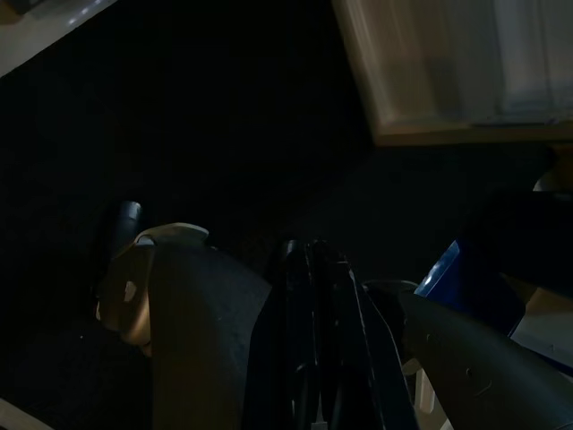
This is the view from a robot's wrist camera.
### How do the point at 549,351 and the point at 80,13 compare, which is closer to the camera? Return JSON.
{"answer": "point at 80,13"}

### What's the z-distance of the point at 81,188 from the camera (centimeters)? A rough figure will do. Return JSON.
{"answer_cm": 56}

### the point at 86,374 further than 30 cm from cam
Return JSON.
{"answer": true}

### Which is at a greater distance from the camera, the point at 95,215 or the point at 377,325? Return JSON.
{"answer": "point at 95,215"}

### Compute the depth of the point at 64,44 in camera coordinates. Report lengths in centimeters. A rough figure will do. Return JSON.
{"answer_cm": 53}

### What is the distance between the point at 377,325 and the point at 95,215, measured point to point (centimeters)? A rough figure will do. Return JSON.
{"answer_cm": 60}

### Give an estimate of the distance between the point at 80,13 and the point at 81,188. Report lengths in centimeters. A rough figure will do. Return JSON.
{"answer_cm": 26}

